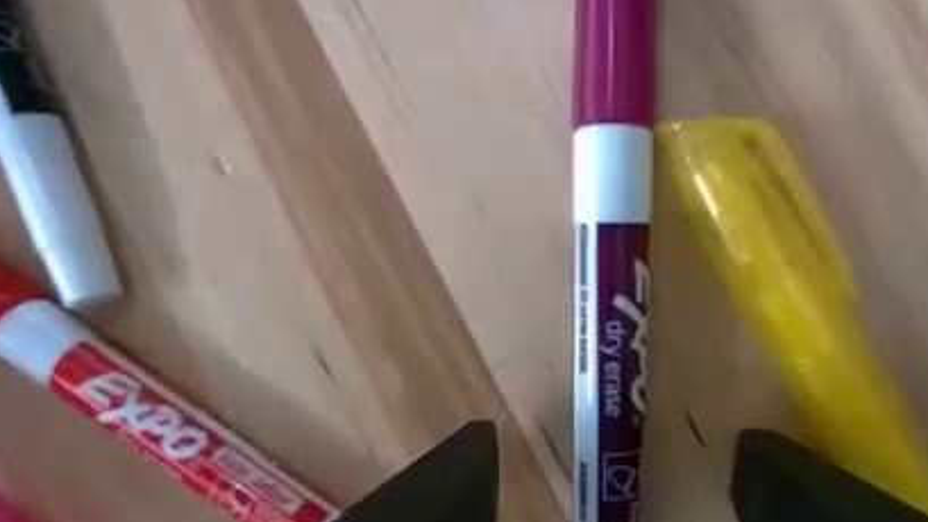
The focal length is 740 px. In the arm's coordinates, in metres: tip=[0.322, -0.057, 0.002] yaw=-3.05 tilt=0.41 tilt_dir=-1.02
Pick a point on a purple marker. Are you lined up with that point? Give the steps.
Purple marker: at (604, 305)
Going straight down, the gripper lands at: (636, 464)
Error right in the image ≈ -0.003 m
Error up in the image ≈ 0.023 m
Image right, in the arm's axes = (cos(yaw), sin(yaw)) = (cos(-3.05), sin(-3.05)) = (-0.996, -0.091)
Image up, in the arm's axes = (-sin(yaw), cos(yaw)) = (0.091, -0.996)
Move = error right · image right + error up · image up = -0.003 · (-0.996, -0.091) + 0.023 · (0.091, -0.996) = (0.005, -0.023) m
New position = tip + move = (0.322, -0.057) + (0.005, -0.023) = (0.327, -0.080) m
Length of the move = √(0.005² + (-0.023)²) = 0.024 m
Lined up (within 0.02 m)? 0.024 ≥ 0.02, so no
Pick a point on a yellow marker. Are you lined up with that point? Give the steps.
Yellow marker: at (790, 305)
Going straight down, the gripper lands at: (636, 464)
Error right in the image ≈ 0.022 m
Error up in the image ≈ 0.023 m
Image right, in the arm's axes = (cos(yaw), sin(yaw)) = (cos(-3.05), sin(-3.05)) = (-0.996, -0.091)
Image up, in the arm's axes = (-sin(yaw), cos(yaw)) = (0.091, -0.996)
Move = error right · image right + error up · image up = 0.022 · (-0.996, -0.091) + 0.023 · (0.091, -0.996) = (-0.020, -0.025) m
New position = tip + move = (0.322, -0.057) + (-0.020, -0.025) = (0.302, -0.082) m
Length of the move = √((-0.020)² + (-0.025)²) = 0.032 m
Lined up (within 0.02 m)? 0.032 ≥ 0.02, so no
